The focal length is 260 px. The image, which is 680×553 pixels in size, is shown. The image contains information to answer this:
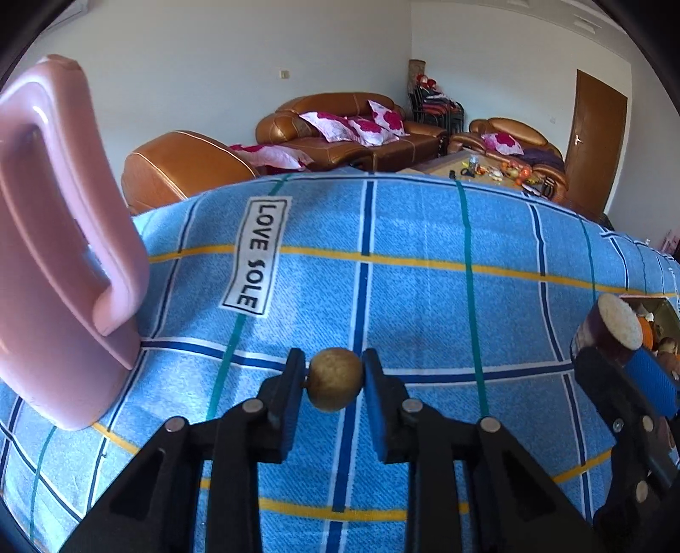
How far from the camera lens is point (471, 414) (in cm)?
12.0

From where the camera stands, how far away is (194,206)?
8.02 inches

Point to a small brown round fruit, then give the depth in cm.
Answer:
(336, 380), 10.1 cm

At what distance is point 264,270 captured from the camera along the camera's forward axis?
17.7 centimetres

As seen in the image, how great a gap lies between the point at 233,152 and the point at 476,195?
0.850 meters

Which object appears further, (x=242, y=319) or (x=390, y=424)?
(x=242, y=319)

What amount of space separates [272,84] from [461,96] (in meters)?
2.786

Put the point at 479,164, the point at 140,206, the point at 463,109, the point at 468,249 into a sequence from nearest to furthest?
the point at 468,249, the point at 140,206, the point at 479,164, the point at 463,109

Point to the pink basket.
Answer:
(64, 255)

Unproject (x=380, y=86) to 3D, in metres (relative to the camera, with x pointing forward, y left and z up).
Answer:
(2.590, -0.631, 2.666)

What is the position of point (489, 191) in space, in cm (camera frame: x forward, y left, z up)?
(18.9, -14.0, 8.9)

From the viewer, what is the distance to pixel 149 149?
2.280ft

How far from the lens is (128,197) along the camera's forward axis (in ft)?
3.542

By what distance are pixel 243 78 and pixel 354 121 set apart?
3.458 feet

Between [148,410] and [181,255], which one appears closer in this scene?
[148,410]

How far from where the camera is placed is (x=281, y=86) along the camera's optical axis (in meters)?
1.803

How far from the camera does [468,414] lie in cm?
12.0

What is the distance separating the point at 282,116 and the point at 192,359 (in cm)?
224.2

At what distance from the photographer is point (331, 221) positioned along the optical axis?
18.4cm
